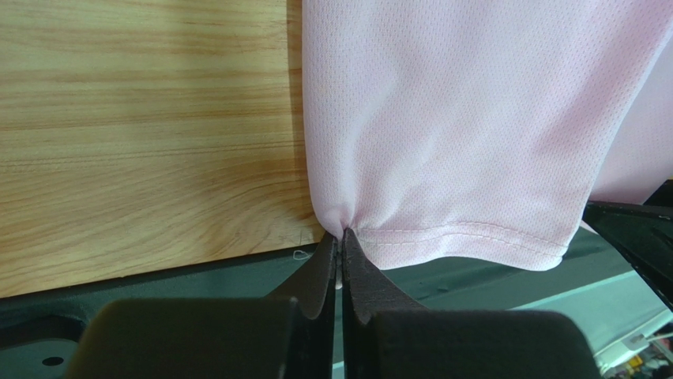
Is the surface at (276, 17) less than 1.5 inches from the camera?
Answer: no
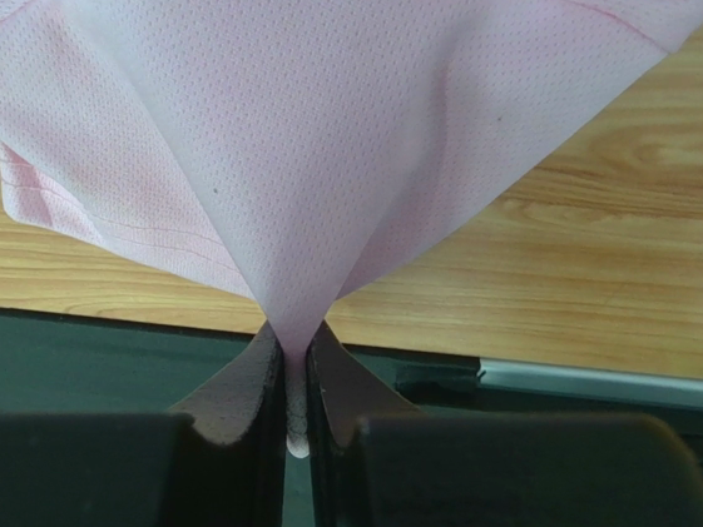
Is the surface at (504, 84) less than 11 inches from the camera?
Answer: yes
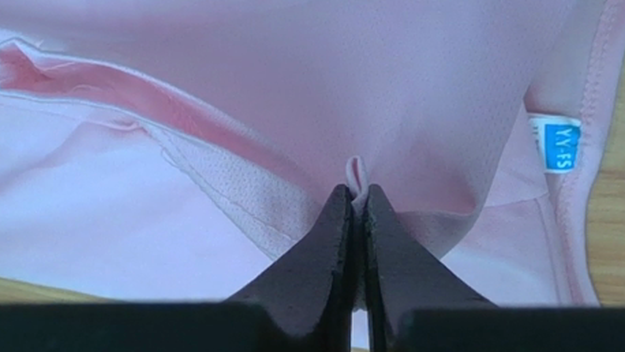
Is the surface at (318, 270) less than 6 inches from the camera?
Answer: yes
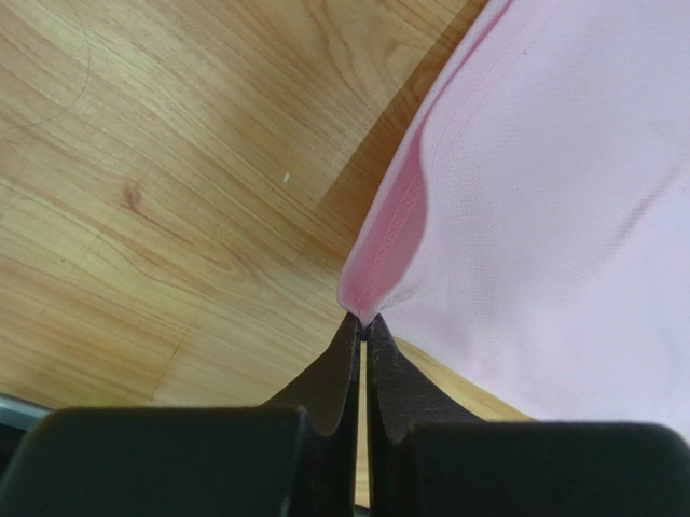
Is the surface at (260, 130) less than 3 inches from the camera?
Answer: no
